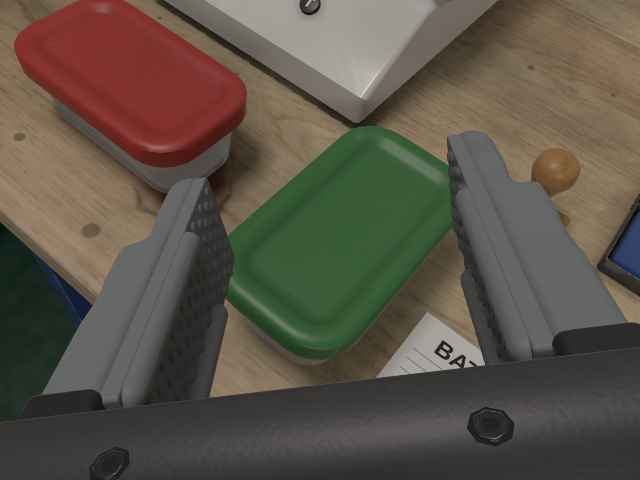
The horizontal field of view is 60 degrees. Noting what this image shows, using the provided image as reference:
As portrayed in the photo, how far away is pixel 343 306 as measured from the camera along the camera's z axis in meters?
0.317

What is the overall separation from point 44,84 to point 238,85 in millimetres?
136

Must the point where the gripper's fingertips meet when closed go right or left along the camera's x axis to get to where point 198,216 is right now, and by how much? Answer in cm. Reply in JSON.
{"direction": "left", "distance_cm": 3.4}

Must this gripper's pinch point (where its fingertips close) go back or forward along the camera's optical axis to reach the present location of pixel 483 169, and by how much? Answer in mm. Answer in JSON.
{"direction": "back", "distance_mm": 30}

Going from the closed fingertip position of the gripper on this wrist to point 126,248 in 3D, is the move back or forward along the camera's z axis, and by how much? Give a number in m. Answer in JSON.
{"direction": "back", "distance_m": 0.029}

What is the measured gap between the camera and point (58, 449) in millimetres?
68

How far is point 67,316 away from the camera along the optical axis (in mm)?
1305

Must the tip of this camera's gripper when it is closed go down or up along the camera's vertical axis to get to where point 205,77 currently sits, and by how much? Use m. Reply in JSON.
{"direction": "up", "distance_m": 0.108}

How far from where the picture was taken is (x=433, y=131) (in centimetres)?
49.1

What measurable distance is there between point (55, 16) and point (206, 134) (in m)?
0.163

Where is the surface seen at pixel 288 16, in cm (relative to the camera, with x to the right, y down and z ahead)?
(-2.7, -18.9, 47.2)

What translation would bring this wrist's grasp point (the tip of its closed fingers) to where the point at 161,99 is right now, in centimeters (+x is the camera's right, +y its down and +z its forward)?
(-11.4, -8.7, 23.7)

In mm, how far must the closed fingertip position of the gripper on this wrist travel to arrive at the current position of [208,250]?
36

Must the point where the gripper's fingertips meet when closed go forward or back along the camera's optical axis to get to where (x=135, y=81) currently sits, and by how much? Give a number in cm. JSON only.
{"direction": "forward", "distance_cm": 24.3}

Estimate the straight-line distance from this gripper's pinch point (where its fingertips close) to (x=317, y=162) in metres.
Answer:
0.219

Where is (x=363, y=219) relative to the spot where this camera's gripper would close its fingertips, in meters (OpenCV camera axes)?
(0.024, -0.002, 0.199)

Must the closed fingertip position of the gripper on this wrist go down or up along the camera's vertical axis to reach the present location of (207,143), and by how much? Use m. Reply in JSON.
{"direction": "up", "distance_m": 0.055}

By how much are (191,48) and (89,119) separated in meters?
0.093

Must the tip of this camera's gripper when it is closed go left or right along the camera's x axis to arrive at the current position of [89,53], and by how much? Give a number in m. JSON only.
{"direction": "left", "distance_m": 0.172}

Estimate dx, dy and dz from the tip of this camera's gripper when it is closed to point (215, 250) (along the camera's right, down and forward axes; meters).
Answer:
(-0.031, 0.013, -0.007)
